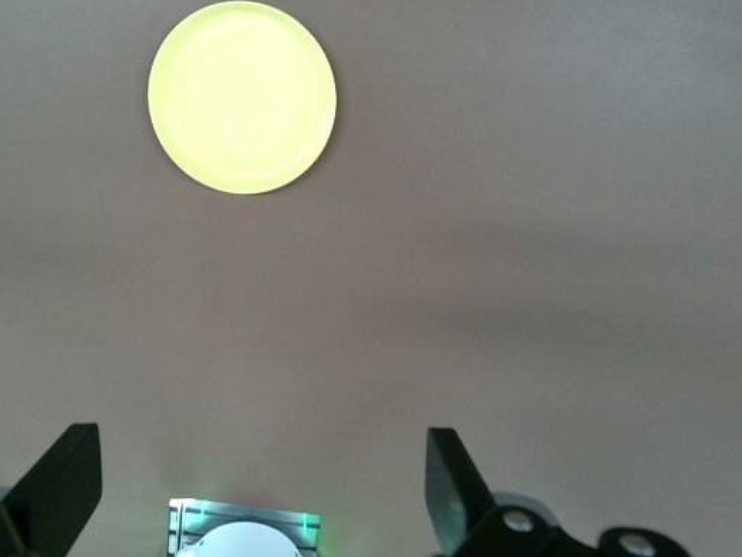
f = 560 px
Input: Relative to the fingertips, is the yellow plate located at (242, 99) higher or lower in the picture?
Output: higher
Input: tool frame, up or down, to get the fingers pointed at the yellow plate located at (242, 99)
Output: up
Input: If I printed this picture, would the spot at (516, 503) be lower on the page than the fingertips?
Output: yep
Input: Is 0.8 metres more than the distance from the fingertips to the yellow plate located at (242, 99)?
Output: yep
